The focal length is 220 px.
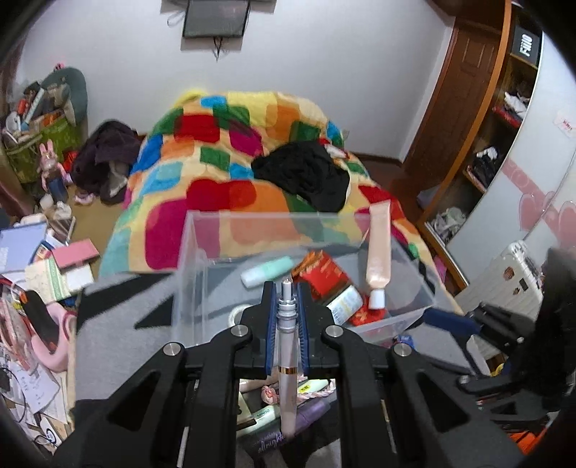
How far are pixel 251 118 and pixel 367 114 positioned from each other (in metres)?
1.537

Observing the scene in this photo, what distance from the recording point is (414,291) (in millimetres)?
227

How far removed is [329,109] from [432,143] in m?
1.104

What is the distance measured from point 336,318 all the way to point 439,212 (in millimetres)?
1589

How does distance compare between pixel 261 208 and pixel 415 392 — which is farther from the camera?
pixel 261 208

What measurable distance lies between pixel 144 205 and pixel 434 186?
7.204 ft

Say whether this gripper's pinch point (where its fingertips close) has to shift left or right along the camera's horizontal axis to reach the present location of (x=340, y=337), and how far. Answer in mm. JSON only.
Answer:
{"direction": "right", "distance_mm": 19}

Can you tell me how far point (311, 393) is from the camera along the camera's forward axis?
0.164 meters

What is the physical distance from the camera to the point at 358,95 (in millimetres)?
1612

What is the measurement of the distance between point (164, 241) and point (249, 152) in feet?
1.553

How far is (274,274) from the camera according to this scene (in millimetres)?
272

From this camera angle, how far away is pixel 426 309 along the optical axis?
0.161 meters

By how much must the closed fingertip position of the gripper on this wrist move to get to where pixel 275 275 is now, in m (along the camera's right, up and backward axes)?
(-0.015, -0.020, -0.142)

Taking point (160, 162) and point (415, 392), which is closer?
point (415, 392)

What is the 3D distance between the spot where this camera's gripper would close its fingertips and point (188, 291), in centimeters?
11.1

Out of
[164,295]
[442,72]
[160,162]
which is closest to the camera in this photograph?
[164,295]

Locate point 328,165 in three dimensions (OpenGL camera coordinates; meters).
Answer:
(0.138, 0.232, -0.731)

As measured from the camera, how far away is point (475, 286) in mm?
666

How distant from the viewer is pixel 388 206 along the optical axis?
280 millimetres

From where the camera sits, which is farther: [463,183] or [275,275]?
[463,183]

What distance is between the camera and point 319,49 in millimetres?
1216

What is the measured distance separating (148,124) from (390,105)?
2137mm

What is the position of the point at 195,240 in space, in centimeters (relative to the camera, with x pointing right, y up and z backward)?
(-11.2, -1.0, -24.9)

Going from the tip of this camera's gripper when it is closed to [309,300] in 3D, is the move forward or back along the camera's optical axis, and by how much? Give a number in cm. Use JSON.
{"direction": "back", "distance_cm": 3.0}

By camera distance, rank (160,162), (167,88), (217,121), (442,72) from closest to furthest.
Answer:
(160,162), (217,121), (167,88), (442,72)

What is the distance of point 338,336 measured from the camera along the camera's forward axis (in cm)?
7.3

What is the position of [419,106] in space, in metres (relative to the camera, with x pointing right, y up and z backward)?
(1.417, 1.353, -1.789)
